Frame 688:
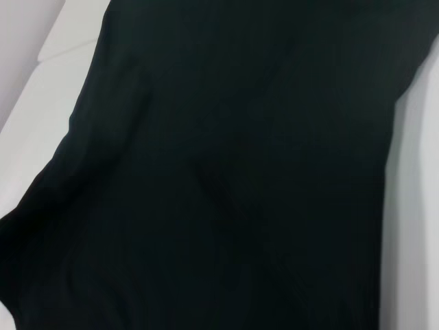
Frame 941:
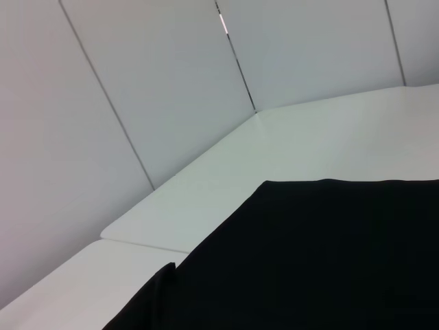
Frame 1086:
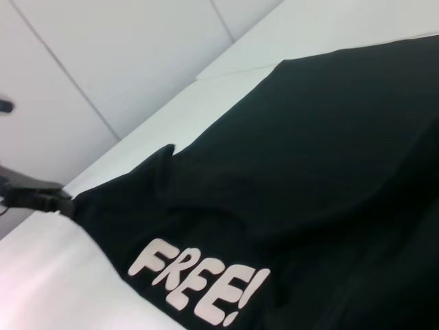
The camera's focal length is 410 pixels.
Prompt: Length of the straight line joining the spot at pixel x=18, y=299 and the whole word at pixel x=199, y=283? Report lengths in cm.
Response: 30

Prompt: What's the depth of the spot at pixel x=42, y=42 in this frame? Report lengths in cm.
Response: 86

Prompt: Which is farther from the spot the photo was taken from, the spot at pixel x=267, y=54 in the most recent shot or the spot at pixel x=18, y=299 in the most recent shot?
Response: spot at pixel x=267, y=54 in the most recent shot

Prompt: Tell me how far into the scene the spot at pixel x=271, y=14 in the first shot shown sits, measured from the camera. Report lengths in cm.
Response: 39

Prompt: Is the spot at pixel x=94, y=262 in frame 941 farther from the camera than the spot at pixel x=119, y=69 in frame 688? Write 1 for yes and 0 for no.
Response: 1

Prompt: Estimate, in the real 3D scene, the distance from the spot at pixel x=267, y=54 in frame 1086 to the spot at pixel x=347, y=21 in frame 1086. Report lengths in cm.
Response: 17

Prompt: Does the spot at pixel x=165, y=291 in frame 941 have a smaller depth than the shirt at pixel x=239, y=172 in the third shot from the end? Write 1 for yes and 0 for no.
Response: 0

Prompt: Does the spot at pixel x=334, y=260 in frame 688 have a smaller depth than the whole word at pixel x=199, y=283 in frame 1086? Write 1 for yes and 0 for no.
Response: 1

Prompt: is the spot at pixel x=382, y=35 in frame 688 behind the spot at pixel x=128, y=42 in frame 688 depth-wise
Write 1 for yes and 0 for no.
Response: 0

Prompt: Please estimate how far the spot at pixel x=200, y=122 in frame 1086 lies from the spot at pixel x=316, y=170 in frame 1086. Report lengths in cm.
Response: 35

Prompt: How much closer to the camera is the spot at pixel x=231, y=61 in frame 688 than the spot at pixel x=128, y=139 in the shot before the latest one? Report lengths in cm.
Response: 51

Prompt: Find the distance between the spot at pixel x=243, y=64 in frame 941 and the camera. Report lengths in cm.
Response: 110

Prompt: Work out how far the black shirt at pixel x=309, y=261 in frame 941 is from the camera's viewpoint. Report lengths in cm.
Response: 49

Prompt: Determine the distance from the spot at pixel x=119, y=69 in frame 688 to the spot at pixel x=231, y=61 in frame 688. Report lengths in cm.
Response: 21

